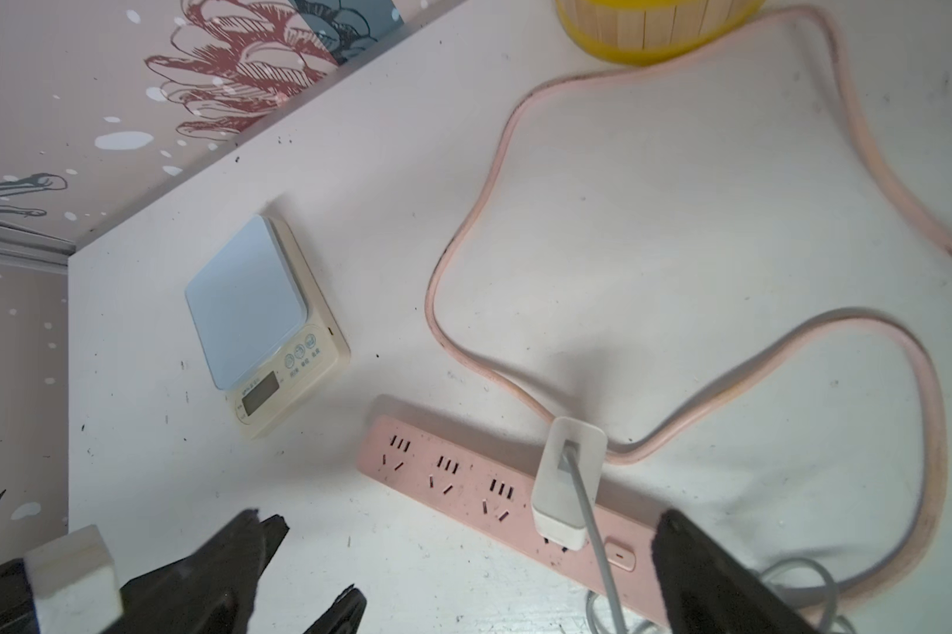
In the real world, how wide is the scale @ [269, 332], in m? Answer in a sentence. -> From the image, the width of the scale @ [269, 332] is estimated at 0.136m.
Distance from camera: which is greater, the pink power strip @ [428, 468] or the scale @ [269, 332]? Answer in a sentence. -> Of the pair the pink power strip @ [428, 468] and the scale @ [269, 332], the one farther out is the scale.
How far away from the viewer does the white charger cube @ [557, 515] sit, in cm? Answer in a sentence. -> The distance between the lens and the white charger cube @ [557, 515] is 20.7cm.
